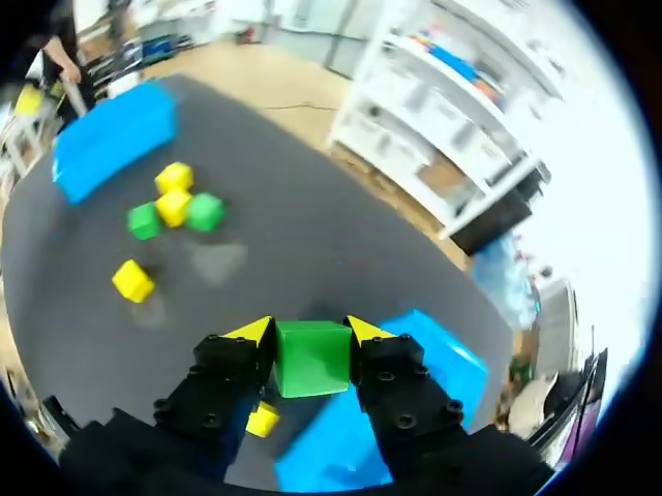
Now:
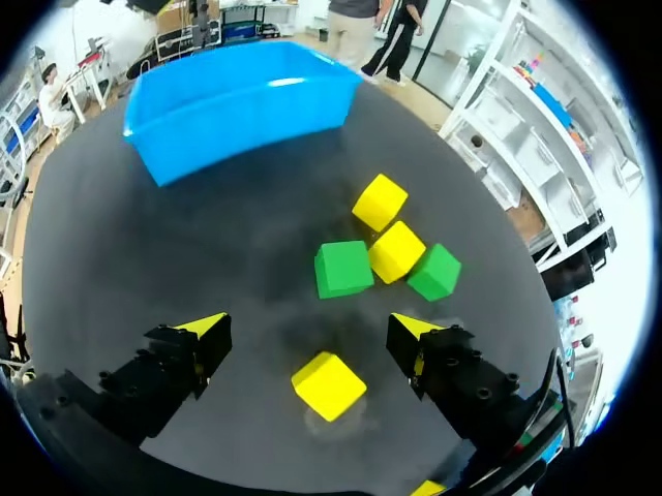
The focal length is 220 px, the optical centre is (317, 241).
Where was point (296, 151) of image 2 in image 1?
[142, 165]
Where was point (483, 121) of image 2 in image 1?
[380, 91]
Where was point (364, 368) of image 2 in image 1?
[160, 275]
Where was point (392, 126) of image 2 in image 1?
[212, 125]
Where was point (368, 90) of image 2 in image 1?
[208, 101]
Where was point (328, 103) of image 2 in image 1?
[157, 129]
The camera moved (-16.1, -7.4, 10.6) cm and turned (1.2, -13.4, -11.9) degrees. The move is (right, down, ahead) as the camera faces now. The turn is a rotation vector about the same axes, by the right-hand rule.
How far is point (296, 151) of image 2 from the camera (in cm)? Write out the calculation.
Same point in image 1: (142, 165)
Lens distortion: too large to triangulate
Depth: about 19.8 cm
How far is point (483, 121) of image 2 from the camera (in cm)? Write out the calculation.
Same point in image 1: (380, 91)
Lens distortion: too large to triangulate
Depth: about 82.4 cm
